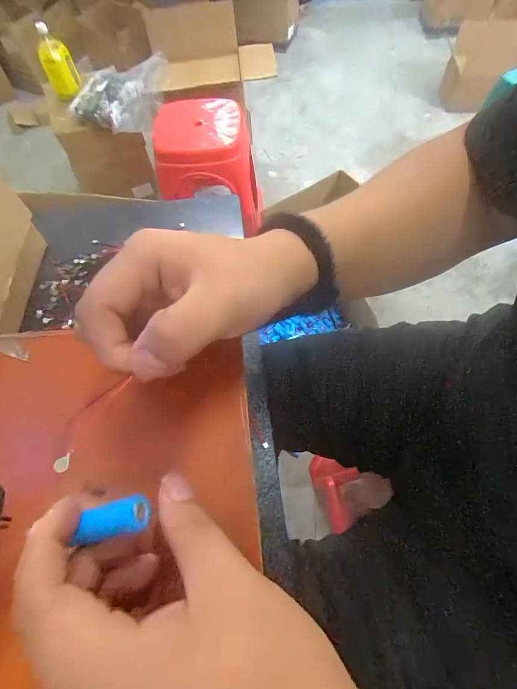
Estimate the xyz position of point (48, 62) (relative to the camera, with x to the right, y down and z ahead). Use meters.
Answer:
(-0.655, -0.880, 1.063)

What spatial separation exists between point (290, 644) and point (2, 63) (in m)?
2.45

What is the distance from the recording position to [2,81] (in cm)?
168.7

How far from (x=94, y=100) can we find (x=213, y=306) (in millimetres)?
1303

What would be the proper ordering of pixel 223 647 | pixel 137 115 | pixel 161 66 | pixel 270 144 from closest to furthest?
pixel 223 647
pixel 161 66
pixel 137 115
pixel 270 144

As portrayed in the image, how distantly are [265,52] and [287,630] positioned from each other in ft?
5.65

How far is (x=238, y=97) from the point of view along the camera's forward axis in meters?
1.07

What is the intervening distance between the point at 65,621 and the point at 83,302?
0.11 metres

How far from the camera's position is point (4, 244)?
0.78 metres

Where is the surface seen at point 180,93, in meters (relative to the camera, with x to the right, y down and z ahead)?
(-0.240, -0.771, 1.047)

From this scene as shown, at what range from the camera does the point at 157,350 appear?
14.4 centimetres

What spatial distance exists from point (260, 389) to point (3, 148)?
1.90 metres

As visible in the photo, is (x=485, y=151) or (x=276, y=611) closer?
(x=276, y=611)

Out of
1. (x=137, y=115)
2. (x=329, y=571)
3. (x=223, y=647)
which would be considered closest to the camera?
(x=223, y=647)

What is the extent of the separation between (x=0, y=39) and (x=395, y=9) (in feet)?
6.55

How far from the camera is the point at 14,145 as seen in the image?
5.146 ft

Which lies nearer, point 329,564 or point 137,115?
point 329,564

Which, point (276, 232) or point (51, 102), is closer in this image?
point (276, 232)

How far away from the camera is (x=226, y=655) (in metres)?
0.11

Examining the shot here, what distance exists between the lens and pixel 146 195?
4.355 feet

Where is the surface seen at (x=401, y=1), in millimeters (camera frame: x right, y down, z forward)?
(765, -1834, 1821)

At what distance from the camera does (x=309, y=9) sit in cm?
181.1

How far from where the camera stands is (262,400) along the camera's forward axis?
335mm
